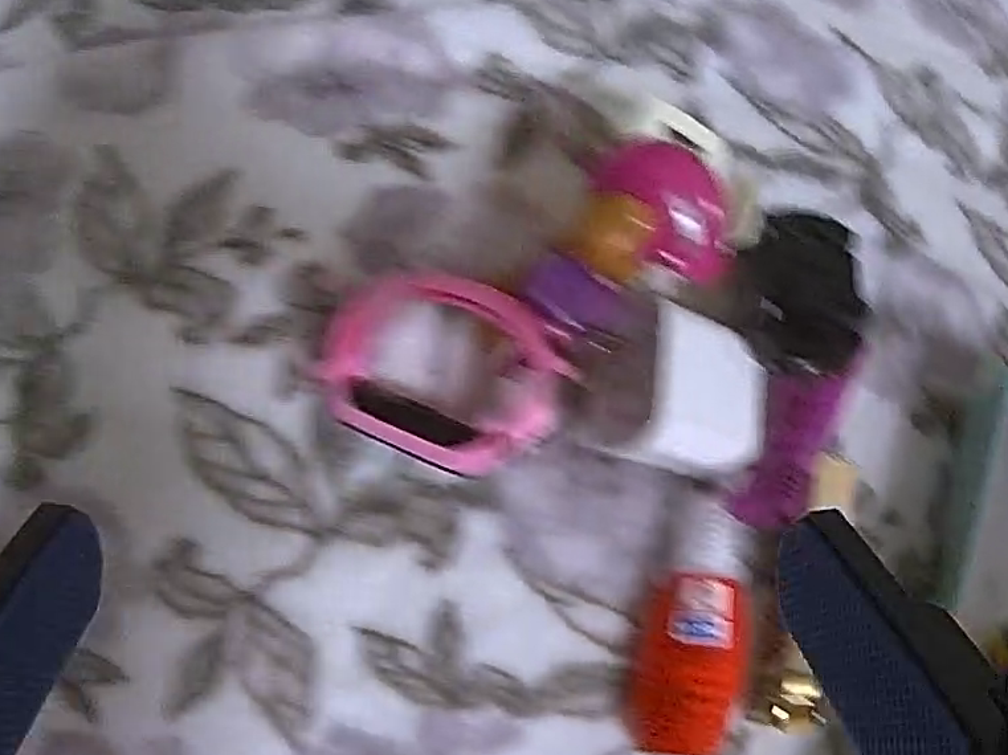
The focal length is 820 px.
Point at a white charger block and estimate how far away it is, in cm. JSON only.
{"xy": [678, 394], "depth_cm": 19.8}
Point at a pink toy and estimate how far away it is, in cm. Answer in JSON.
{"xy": [656, 172], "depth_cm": 19.4}
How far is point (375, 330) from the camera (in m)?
0.24
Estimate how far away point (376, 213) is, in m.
0.26
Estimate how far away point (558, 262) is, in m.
0.21
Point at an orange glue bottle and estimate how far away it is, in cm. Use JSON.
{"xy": [693, 633], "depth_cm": 19.1}
